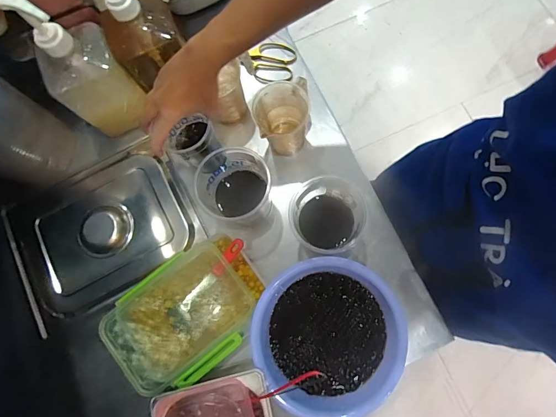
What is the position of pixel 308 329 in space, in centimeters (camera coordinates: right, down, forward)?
(4.9, 19.1, 56.9)

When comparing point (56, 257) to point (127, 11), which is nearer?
point (127, 11)

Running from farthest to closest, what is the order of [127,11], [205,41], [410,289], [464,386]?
[464,386]
[410,289]
[127,11]
[205,41]

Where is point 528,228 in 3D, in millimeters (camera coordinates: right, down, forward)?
(238, 19, 325)

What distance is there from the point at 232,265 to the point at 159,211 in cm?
19.9

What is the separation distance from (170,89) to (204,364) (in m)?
0.395

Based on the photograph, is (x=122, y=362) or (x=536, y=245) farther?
(x=122, y=362)

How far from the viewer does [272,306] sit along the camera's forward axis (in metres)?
0.580

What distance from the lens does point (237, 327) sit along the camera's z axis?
56.1cm

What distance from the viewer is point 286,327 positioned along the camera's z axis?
1.873 ft

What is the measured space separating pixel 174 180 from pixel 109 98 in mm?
181

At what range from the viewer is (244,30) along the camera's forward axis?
39.8cm

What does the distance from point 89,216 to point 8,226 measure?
0.168 metres

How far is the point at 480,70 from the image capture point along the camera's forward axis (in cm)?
145.3

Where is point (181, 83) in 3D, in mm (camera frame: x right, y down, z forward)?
(-120, -157, 450)

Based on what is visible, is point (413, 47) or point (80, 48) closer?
point (80, 48)

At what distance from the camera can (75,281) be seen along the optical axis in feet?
2.109

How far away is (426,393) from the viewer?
4.109 ft

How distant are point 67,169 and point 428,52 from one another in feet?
4.678

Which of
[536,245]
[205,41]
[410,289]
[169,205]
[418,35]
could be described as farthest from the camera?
[418,35]

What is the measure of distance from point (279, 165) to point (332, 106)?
3.172 feet

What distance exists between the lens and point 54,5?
1.793 feet

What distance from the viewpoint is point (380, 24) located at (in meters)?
1.444
